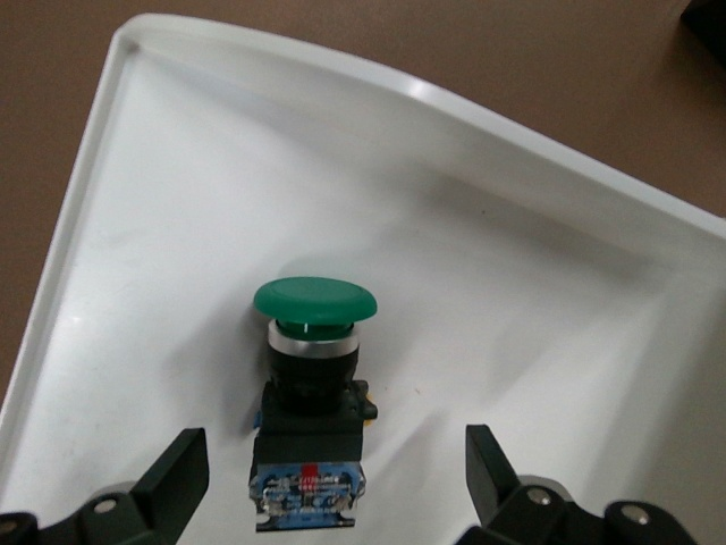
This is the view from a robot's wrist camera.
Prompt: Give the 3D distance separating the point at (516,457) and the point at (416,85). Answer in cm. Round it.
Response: 16 cm.

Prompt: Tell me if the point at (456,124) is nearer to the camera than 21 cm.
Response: Yep.

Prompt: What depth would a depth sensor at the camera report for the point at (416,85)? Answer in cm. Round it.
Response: 10 cm.

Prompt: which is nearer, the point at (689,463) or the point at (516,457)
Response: The point at (689,463).

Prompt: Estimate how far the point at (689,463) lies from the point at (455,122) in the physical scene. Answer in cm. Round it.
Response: 15 cm.

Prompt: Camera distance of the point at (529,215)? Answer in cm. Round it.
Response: 18 cm.

